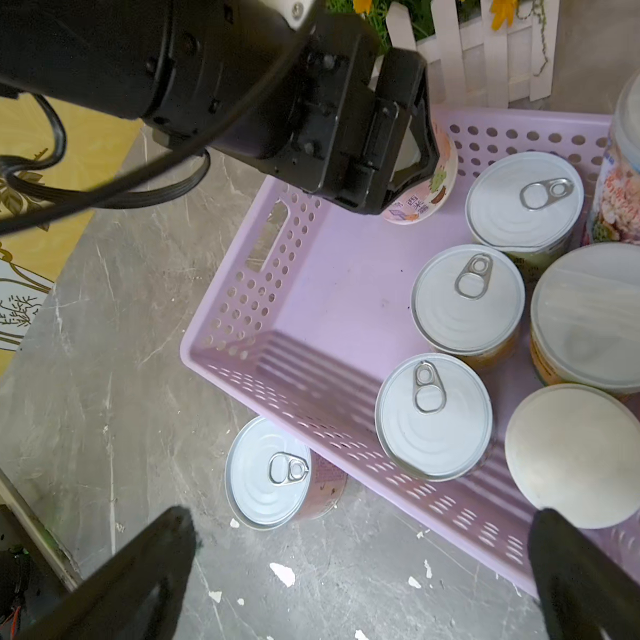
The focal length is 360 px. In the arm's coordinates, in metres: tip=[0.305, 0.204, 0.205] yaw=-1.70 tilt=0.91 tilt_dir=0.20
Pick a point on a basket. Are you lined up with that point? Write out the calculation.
Basket: at (253, 309)
Spot straight below the gripper: (447, 500)
Error right in the picture ~ -0.175 m
Error up in the picture ~ 0.152 m
Picture right, in the arm's axes = (cos(yaw), sin(yaw)) = (cos(-1.70), sin(-1.70)) = (-0.129, -0.992)
Picture up, in the arm's axes = (-sin(yaw), cos(yaw)) = (0.992, -0.129)
Move = error right * picture right + error up * picture up = -0.175 * (-0.129, -0.992) + 0.152 * (0.992, -0.129) = (0.173, 0.154) m
Target = tip + move = (0.305, 0.204) + (0.173, 0.154) = (0.478, 0.358) m
Distance to move = sqrt(0.173**2 + 0.154**2) = 0.232 m
Lined up (within 0.02 m)? 0.232 >= 0.02, so no
